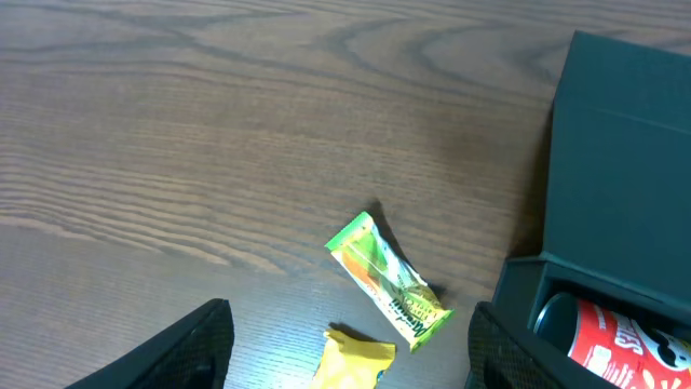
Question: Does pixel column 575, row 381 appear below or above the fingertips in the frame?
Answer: Pixel column 575, row 381 appears below the fingertips in the frame.

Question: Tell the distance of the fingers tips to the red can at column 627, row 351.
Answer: Approximately 0.205 m.

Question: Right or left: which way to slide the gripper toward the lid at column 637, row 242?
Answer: Right, no doubt.

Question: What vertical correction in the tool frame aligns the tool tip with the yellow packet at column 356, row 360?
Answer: It's 0.181 m down in the gripper's frame.

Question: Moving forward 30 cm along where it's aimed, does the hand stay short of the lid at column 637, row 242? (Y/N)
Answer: N.

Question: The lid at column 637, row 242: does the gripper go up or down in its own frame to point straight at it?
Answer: Move the gripper down.

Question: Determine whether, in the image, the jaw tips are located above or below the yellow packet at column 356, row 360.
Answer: In the image, the jaw tips are above the yellow packet at column 356, row 360.

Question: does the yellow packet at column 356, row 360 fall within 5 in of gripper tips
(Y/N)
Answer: N.

